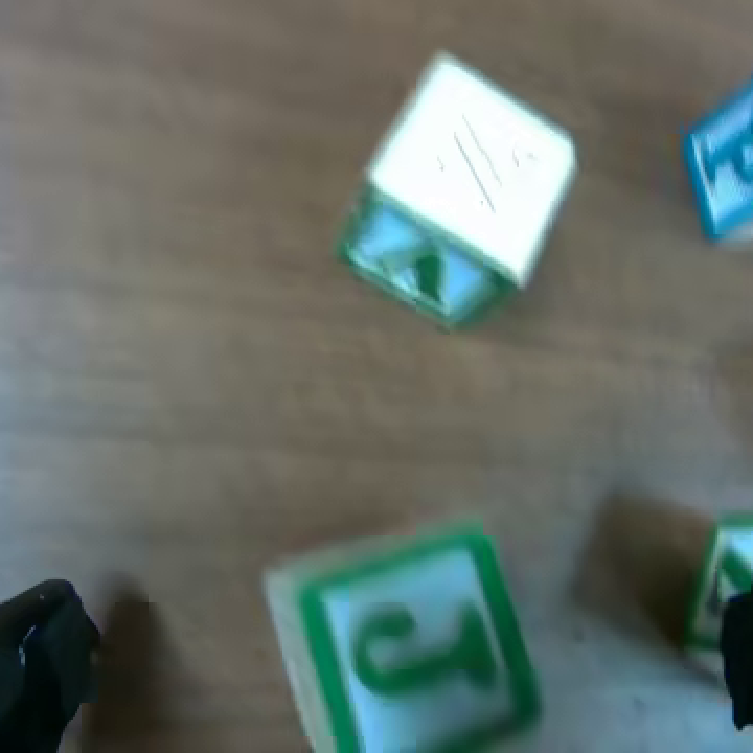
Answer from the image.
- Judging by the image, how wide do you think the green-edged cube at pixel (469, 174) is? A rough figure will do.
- ~3 cm
